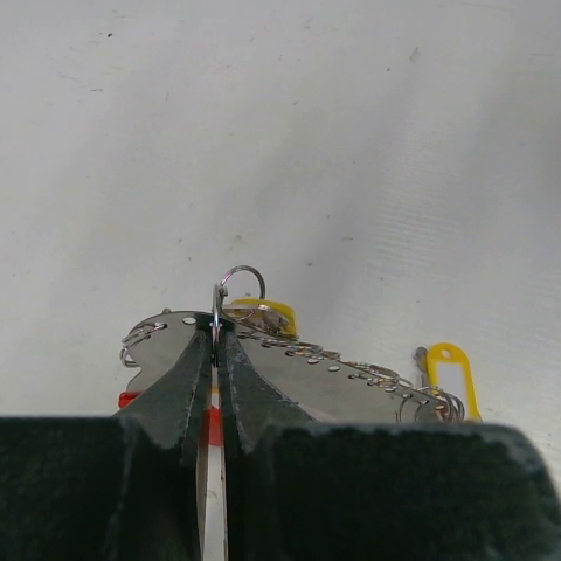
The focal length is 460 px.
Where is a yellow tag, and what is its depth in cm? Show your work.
Position in the image: (449, 373)
Endpoints: (437, 386), (471, 379)
Span in pixels = √((471 − 437)² + (386 − 379)²) = 35 px
True span ≈ 1.8 cm
Distance = focal length × true span ÷ span in pixels = 460 × 1.8 ÷ 35 = 23.7 cm
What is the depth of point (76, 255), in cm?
32.3
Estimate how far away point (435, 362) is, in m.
0.25
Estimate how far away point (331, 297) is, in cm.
27.4
